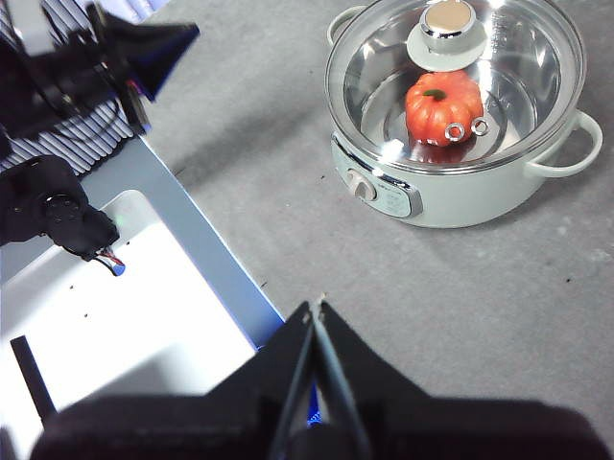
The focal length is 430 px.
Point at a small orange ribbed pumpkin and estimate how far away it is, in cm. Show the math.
Location: (440, 107)
Edges: (405, 111), (482, 107)
Size in the image = sqrt((482 - 405)^2 + (111 - 107)^2) = 77 px
Physical size: about 7.8 cm
Distance from the camera = focal length * physical size / size in the image = 430 * 7.8 / 77 = 43.6 cm
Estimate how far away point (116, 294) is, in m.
0.555
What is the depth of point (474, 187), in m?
0.392
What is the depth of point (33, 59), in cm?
36.1
